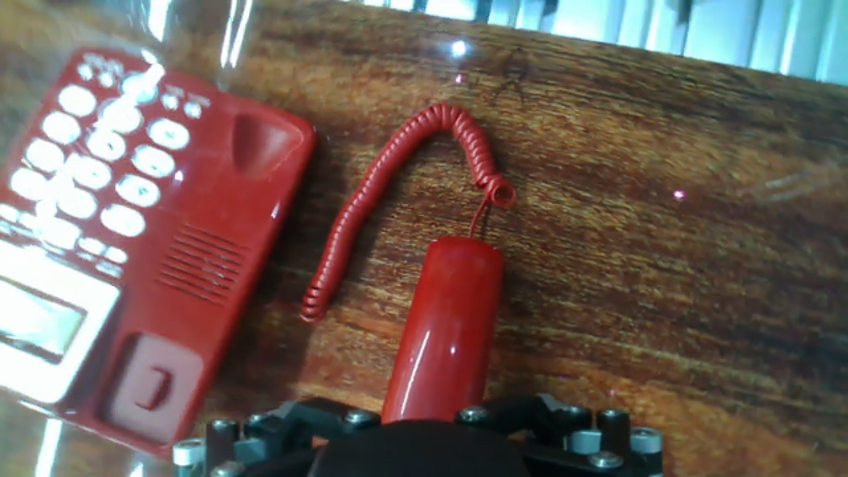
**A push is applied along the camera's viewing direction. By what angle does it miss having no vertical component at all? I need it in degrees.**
85

